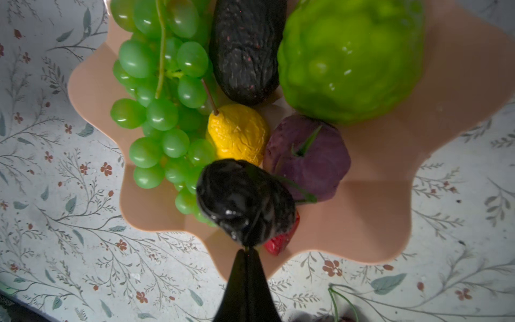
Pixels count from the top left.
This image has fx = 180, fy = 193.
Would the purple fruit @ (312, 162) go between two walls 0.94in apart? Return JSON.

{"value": false}

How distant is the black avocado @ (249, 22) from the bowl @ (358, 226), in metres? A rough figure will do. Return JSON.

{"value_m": 0.14}

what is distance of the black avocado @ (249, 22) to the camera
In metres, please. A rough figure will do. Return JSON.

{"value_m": 0.11}

